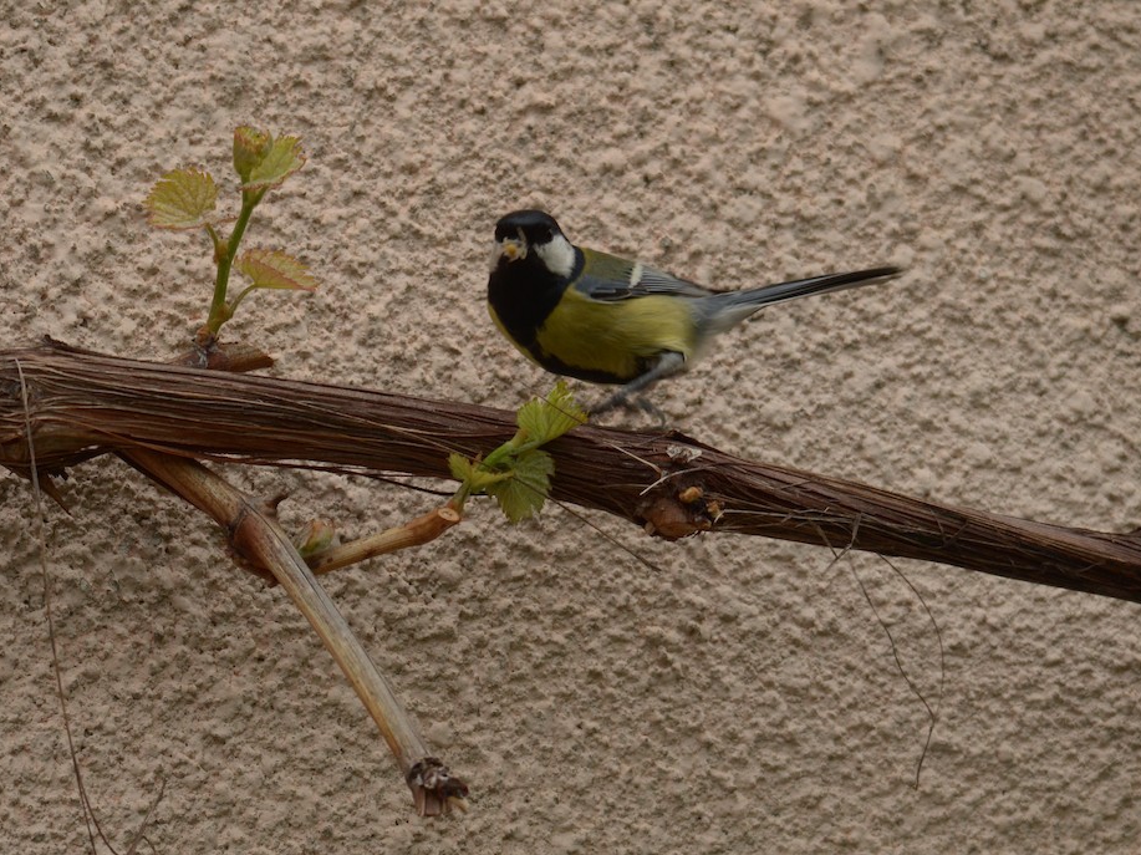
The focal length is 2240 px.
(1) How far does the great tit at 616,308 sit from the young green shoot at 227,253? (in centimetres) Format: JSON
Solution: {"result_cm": 14.8}
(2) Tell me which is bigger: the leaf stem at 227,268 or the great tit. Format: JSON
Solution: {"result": "great tit"}
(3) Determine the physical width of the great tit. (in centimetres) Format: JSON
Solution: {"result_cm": 5.3}
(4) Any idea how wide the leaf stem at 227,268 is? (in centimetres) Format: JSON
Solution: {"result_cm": 0.5}
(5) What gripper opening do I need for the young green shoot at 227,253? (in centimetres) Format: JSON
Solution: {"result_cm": 5.0}
